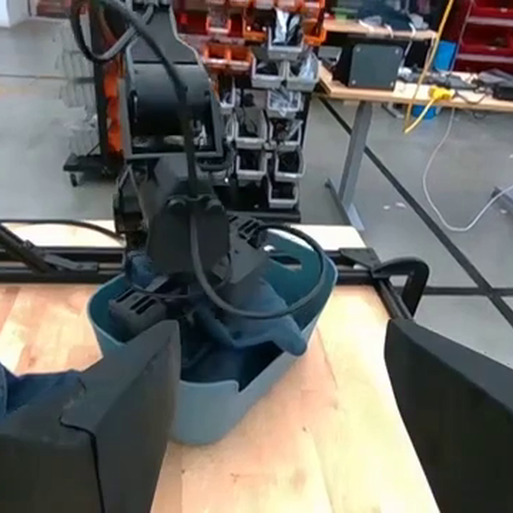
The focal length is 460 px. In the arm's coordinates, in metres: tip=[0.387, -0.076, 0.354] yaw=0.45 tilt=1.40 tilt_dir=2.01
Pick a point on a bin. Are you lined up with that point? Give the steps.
Bin: pixel (207, 358)
Going straight down, the gripper lands: below the image
Offset right in the image ≈ -0.022 m
Offset up in the image ≈ 0.274 m
Image right, in the arm's axes = (cos(yaw), sin(yaw)) = (cos(0.45), sin(0.45)) = (0.900, 0.435)
Image up, in the arm's axes = (-sin(yaw), cos(yaw)) = (-0.435, 0.900)
Move = offset right · image right + offset up · image up = -0.022 · (0.900, 0.435) + 0.274 · (-0.435, 0.900) = (-0.139, 0.237) m
Target = tip + move = (0.387, -0.076) + (-0.139, 0.237) = (0.248, 0.161) m
Distance to move = √((-0.139)² + 0.237²) = 0.275 m
Lined up (within 0.02 m)? 0.275 ≥ 0.02, so no
